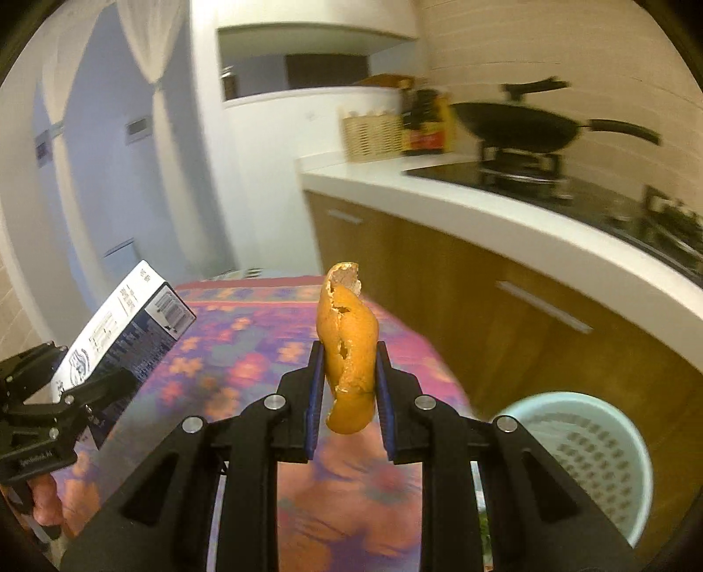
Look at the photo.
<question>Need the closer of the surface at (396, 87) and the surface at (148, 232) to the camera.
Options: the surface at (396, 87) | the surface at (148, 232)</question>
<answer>the surface at (396, 87)</answer>
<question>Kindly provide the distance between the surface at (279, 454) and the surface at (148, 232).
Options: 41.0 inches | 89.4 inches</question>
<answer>89.4 inches</answer>
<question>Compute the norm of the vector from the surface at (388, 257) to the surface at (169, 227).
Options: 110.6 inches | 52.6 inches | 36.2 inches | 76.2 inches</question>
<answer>76.2 inches</answer>
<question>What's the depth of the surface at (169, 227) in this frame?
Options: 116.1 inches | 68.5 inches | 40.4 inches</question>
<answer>68.5 inches</answer>
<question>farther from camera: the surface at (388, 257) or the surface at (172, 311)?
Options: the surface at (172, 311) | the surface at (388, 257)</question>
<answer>the surface at (388, 257)</answer>
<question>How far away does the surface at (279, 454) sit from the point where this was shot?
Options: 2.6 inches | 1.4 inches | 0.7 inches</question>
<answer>2.6 inches</answer>
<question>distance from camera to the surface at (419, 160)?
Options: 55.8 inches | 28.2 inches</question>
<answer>28.2 inches</answer>
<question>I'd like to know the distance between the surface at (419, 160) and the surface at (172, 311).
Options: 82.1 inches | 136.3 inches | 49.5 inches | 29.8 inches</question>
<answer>29.8 inches</answer>
